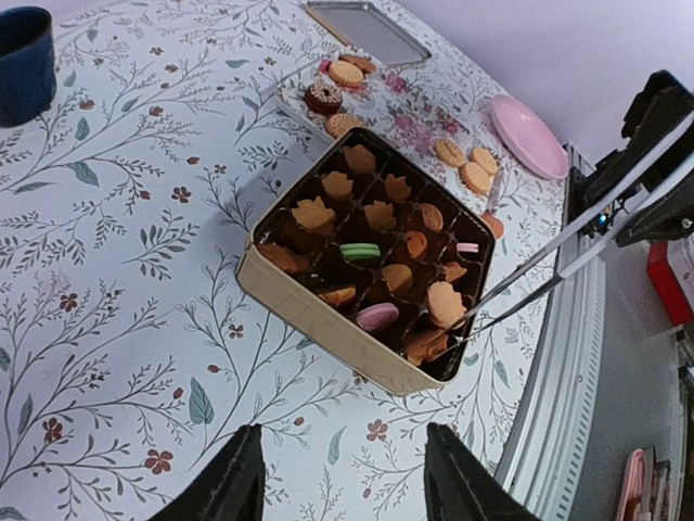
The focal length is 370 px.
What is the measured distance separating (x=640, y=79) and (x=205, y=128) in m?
0.885

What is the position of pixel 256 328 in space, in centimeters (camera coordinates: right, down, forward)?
(-6.5, 5.4, 26.6)

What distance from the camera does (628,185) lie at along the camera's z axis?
14.3cm

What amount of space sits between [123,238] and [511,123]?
655 millimetres

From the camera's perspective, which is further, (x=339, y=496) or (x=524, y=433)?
(x=524, y=433)

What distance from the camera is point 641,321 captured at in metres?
0.552

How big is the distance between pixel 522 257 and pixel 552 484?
283mm

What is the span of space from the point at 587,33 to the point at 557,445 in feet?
2.593

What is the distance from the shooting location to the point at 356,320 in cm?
25.4

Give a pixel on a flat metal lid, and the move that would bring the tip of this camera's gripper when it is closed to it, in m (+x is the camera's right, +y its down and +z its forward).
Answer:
[369, 30], offset (0.044, -0.442, 0.470)

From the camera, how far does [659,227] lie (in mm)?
143

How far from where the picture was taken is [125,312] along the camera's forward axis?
0.747 ft

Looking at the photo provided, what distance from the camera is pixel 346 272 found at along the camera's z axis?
27.1 centimetres

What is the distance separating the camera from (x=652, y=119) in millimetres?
142

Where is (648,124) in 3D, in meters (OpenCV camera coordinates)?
(0.163, -0.070, 0.142)

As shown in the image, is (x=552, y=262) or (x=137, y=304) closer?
(x=137, y=304)

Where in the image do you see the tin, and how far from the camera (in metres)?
(326,315), 0.240 metres

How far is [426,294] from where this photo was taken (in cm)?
27.5

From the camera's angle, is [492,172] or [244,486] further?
[492,172]
